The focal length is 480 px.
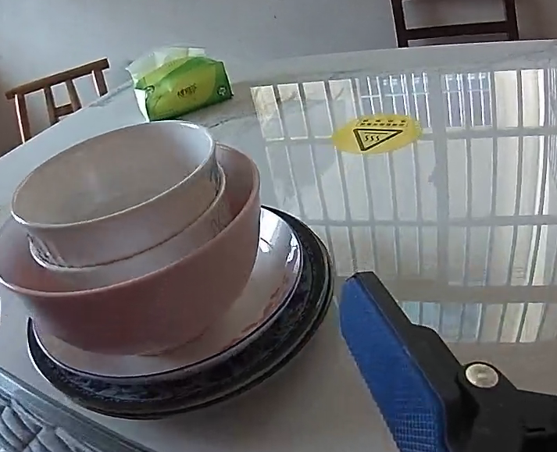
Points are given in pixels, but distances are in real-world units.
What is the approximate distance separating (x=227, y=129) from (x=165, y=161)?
34.6cm

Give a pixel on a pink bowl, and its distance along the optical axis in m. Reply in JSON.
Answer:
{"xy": [138, 303], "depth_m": 0.198}

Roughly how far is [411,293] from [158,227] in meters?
0.17

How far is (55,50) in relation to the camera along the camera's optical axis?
1683 mm

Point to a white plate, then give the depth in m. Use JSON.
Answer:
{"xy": [271, 286], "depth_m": 0.271}

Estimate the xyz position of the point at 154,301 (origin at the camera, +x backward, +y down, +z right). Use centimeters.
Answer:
(-20.1, 3.3, -5.2)

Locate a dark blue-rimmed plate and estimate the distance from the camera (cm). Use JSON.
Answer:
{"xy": [170, 396], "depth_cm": 22.9}

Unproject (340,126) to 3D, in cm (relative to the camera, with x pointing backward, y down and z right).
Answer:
(-53.8, -11.0, 7.3)

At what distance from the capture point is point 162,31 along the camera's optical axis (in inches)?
58.60

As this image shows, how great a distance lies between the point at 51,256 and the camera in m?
0.21

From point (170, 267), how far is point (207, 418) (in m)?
0.10

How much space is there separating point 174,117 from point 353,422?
21.81 inches

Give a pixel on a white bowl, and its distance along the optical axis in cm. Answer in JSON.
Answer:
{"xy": [115, 189], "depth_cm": 26.8}

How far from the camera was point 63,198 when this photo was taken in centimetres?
25.0

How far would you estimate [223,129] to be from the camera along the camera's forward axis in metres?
0.60

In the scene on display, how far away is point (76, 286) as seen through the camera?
213 mm

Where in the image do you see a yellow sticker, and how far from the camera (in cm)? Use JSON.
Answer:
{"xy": [375, 133], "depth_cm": 50.6}

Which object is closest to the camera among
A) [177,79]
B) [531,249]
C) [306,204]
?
[531,249]

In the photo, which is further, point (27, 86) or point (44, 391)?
point (27, 86)

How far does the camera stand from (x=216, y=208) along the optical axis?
0.23 meters

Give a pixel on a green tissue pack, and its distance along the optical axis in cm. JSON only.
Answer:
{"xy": [183, 87], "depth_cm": 66.5}

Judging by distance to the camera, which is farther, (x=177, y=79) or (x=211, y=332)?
(x=177, y=79)

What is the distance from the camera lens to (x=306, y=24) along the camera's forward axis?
4.333 ft
